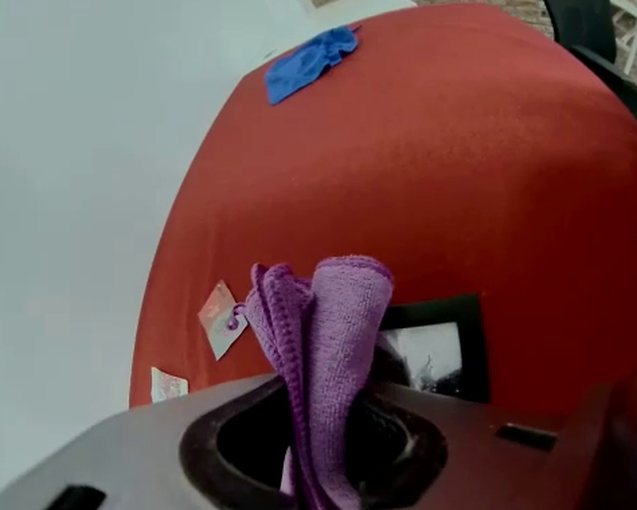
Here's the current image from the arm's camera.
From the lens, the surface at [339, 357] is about 7.7 centimeters away.
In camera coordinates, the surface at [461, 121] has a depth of 16.5 centimeters.
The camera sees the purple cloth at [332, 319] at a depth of 8.3 centimeters.
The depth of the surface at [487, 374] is 8.5 centimeters.
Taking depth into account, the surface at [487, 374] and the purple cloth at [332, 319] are 9.9 centimeters apart.
